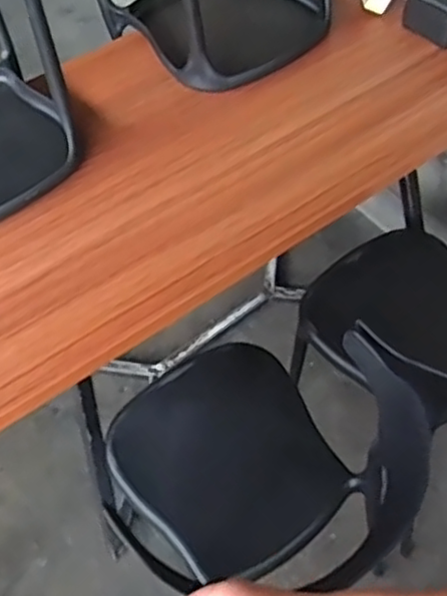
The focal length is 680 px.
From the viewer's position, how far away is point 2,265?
104.0cm

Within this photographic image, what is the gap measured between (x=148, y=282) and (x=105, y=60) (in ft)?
1.51

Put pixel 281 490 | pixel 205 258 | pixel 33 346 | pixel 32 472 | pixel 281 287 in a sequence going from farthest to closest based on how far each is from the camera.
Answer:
1. pixel 281 287
2. pixel 32 472
3. pixel 281 490
4. pixel 205 258
5. pixel 33 346

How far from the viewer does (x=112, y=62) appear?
1194mm

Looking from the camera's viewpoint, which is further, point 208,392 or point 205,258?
point 208,392

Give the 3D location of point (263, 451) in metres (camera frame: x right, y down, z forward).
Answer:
(0.067, 0.259, 1.219)

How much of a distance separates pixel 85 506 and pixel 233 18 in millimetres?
1212

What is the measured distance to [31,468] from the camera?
1.69m

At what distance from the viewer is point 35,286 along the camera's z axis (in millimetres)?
999

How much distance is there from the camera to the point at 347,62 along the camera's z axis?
1.41 metres

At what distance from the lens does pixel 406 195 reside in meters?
1.44

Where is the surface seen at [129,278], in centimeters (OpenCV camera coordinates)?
(-14.1, -3.0, 101.3)

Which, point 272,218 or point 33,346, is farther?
point 272,218

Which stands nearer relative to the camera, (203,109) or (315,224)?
(315,224)

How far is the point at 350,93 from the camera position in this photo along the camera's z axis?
1.44 meters

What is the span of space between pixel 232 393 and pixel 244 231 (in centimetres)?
31.5

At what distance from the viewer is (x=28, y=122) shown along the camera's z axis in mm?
1247

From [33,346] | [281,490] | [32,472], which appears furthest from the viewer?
[32,472]

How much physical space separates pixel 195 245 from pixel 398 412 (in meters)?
0.38

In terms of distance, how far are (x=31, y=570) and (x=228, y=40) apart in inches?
48.63

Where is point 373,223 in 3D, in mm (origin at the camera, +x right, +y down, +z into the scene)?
(438, -221, 1992)

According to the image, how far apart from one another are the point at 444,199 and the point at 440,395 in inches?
32.31

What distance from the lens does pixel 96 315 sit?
976 millimetres
